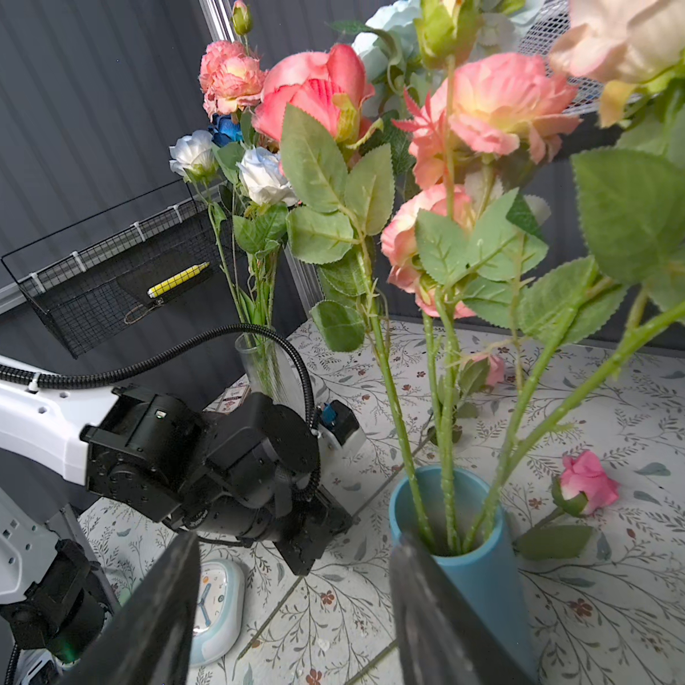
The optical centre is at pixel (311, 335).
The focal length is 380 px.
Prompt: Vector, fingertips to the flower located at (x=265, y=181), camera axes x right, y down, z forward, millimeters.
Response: (-34, -211, 339)

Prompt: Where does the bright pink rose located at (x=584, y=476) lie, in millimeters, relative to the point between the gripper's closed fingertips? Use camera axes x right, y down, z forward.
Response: (307, 92, 312)

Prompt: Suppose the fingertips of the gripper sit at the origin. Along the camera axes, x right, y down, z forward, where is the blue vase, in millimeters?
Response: (110, 81, 131)

